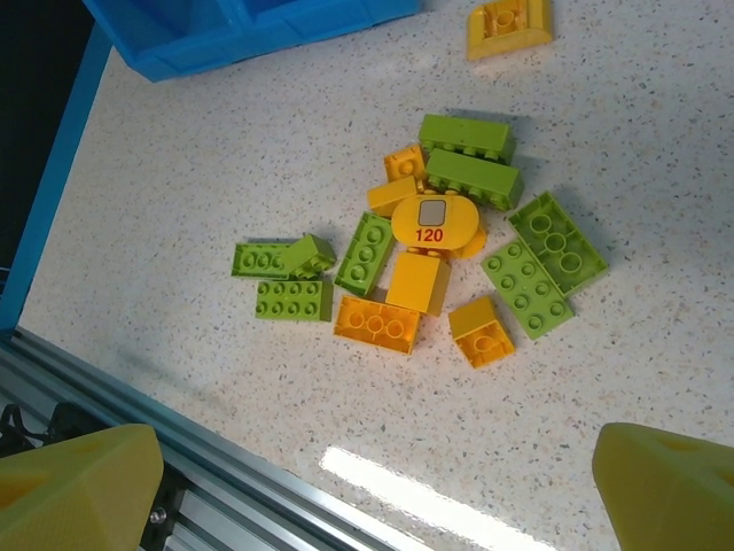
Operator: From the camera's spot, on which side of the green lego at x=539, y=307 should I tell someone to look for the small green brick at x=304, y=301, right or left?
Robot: Left.
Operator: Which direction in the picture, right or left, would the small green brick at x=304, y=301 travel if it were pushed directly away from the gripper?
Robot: Left.
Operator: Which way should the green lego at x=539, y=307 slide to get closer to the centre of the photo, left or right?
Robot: Left.
